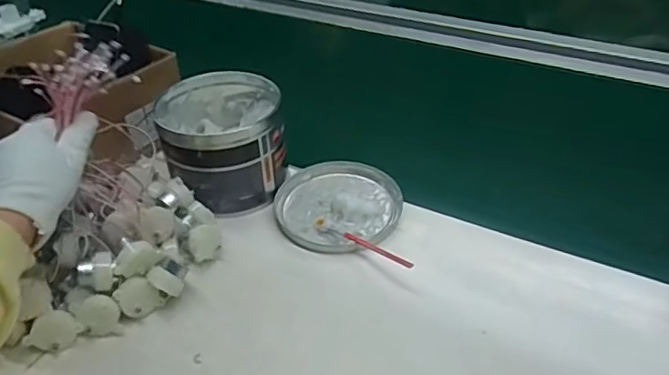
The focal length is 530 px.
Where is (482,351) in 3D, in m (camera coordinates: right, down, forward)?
(0.116, 0.128, 0.416)

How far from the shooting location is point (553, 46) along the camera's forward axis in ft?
2.979

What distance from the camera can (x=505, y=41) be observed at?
91.9cm

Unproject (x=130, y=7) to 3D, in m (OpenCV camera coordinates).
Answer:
(-0.470, -0.416, 1.232)

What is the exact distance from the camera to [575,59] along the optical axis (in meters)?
0.885

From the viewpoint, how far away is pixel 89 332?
1.408 feet

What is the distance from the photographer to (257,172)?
0.534 metres

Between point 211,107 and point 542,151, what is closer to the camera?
point 211,107

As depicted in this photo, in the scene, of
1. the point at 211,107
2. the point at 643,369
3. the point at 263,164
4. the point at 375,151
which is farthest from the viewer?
the point at 375,151

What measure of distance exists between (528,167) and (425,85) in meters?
0.237

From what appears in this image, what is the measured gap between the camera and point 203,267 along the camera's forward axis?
0.492 m

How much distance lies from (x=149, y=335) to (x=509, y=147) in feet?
2.375

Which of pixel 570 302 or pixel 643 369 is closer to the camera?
pixel 643 369

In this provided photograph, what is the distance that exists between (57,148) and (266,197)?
0.656ft

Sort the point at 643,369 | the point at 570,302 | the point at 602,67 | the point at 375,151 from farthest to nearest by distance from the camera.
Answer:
1. the point at 375,151
2. the point at 602,67
3. the point at 570,302
4. the point at 643,369

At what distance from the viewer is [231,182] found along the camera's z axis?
0.537m

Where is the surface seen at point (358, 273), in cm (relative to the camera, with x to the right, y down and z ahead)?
(2.2, 7.8, 48.2)

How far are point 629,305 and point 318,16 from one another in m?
0.760

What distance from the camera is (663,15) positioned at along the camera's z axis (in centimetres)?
113.1

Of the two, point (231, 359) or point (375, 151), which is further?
point (375, 151)

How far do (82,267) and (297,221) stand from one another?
0.661ft

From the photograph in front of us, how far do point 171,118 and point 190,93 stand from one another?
1.41 inches

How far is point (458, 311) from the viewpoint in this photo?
446mm
